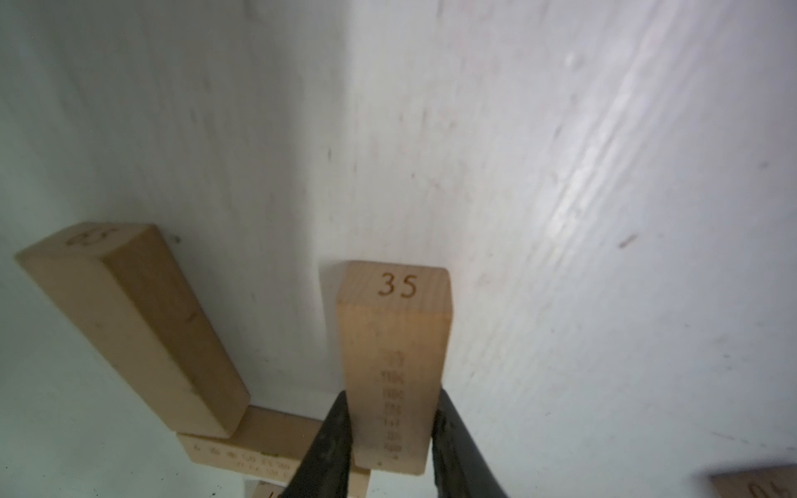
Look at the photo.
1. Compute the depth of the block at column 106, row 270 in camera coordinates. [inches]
Roughly 2.4 in from the viewpoint.
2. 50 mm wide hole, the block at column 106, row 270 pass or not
yep
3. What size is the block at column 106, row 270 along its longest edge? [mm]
I'd guess 75 mm.
